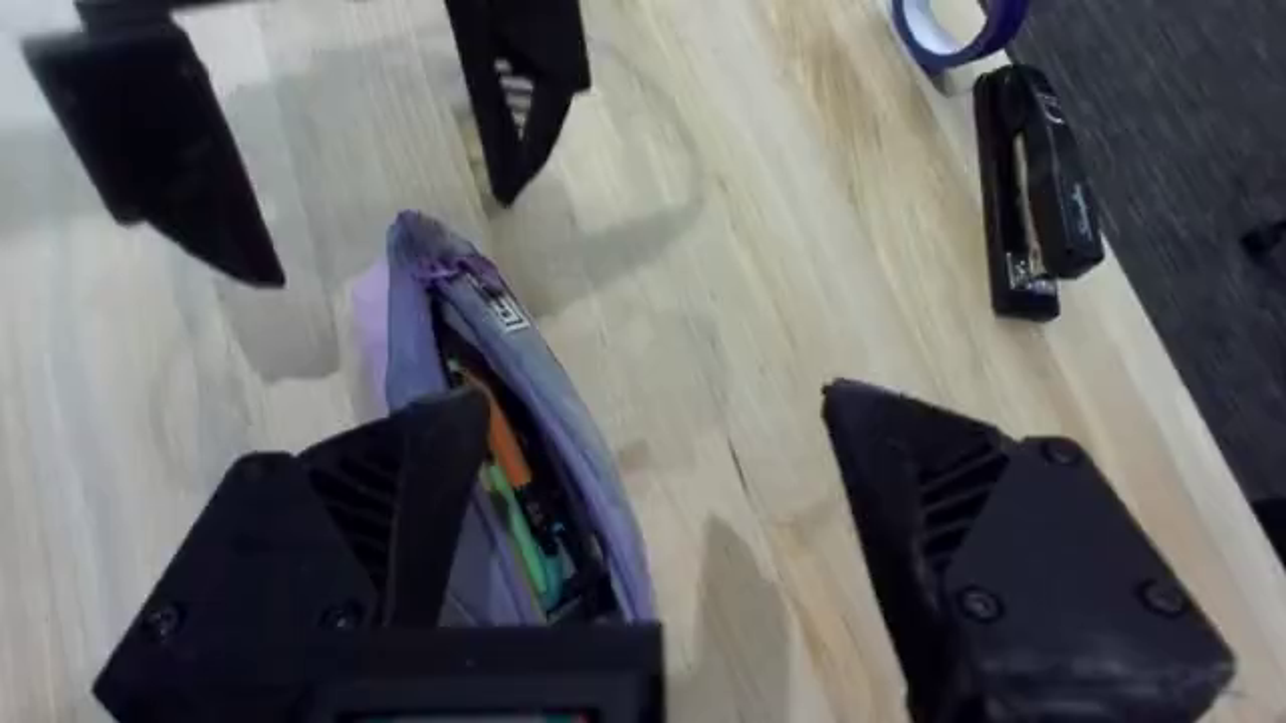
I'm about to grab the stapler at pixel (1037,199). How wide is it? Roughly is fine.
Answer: 64 mm
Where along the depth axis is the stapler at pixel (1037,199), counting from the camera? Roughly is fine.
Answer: 457 mm
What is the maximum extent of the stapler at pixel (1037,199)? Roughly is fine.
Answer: 173 mm
